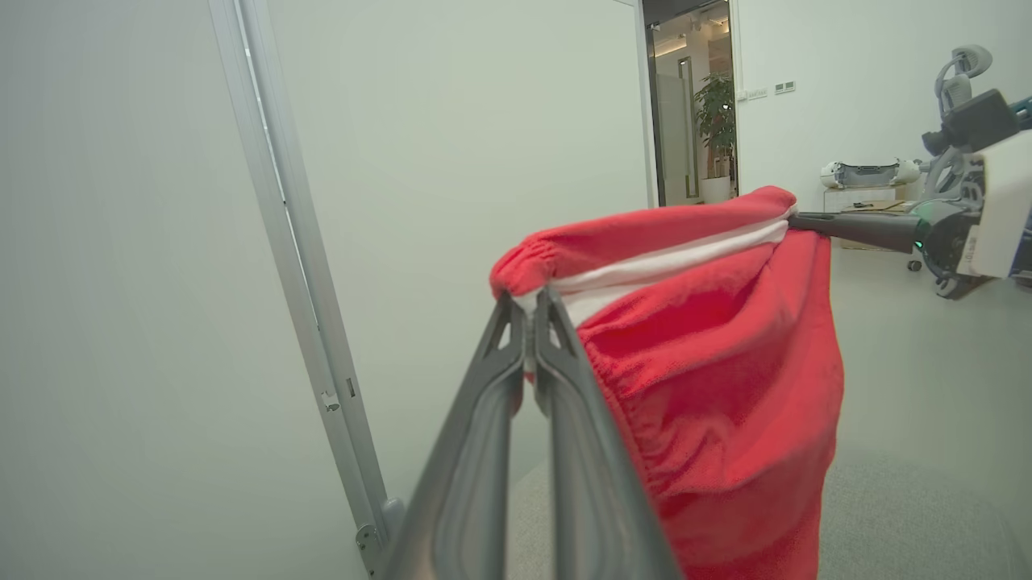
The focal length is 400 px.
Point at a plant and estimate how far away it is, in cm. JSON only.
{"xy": [714, 115], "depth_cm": 415.9}
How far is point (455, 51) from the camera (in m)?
0.772
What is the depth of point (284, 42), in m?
0.576
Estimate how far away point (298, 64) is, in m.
0.591
